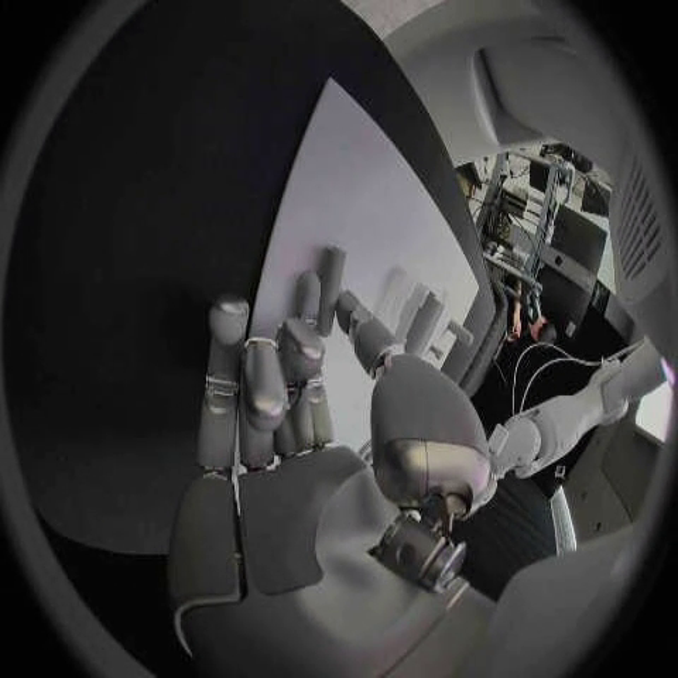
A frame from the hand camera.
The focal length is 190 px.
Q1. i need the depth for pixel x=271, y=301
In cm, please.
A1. approx. 12 cm

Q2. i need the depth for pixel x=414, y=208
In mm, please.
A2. approx. 150 mm

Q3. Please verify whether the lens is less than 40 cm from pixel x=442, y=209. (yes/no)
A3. yes

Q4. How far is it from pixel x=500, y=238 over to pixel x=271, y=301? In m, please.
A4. approx. 1.30 m

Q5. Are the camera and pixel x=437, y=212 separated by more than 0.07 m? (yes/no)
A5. yes

